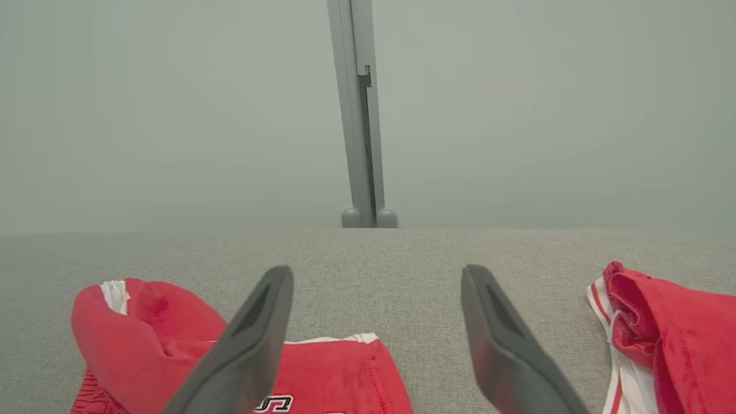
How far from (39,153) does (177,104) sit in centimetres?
36.9

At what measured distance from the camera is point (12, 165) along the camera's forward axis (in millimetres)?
921

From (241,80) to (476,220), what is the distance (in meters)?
0.500

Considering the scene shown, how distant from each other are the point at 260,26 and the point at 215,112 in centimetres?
18.0

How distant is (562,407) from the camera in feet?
0.213

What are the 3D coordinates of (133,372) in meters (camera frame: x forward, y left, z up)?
(0.198, 0.115, -0.081)

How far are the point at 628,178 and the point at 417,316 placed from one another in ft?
1.894

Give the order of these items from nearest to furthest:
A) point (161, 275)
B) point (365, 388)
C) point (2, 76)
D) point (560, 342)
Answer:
point (365, 388) < point (560, 342) < point (161, 275) < point (2, 76)

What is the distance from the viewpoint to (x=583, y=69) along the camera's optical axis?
2.155 ft

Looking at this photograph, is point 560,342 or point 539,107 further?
point 539,107

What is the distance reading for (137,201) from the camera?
35.89 inches

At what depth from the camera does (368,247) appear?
1.469ft

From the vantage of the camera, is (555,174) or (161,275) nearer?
(161,275)

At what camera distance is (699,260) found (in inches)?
15.20

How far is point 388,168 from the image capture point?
2.584 ft

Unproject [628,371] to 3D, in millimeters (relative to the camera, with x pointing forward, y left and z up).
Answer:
(258, -167, -106)

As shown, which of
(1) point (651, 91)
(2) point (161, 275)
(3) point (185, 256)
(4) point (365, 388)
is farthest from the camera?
(1) point (651, 91)

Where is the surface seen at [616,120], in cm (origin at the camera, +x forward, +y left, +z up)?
(67.8, -39.8, 13.9)

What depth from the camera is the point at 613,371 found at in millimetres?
265

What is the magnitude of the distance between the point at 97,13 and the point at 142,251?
515 millimetres

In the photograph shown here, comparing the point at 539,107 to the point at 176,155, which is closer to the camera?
the point at 539,107

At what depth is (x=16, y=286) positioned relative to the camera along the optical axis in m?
0.431

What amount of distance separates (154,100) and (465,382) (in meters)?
0.778
